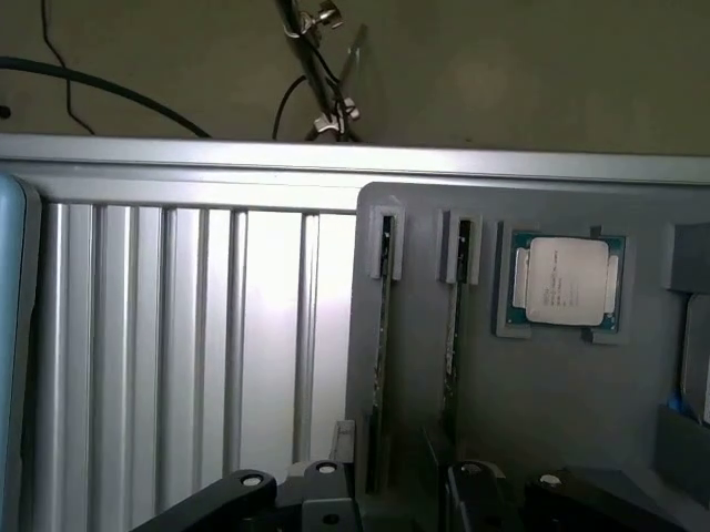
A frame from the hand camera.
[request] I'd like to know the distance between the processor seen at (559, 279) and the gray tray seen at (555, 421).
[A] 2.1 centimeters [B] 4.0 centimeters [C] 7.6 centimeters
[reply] [C] 7.6 centimeters
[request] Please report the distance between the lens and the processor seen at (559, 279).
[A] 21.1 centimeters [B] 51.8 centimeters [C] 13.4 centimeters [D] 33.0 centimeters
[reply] [A] 21.1 centimeters
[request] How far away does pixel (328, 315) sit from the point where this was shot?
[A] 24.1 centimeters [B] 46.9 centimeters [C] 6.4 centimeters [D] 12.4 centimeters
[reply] [A] 24.1 centimeters
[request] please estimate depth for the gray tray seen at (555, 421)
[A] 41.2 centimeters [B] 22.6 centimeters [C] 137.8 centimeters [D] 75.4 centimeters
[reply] [B] 22.6 centimeters
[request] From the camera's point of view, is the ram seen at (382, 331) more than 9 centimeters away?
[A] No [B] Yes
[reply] [B] Yes
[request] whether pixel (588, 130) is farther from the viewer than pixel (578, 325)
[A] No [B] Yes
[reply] [B] Yes
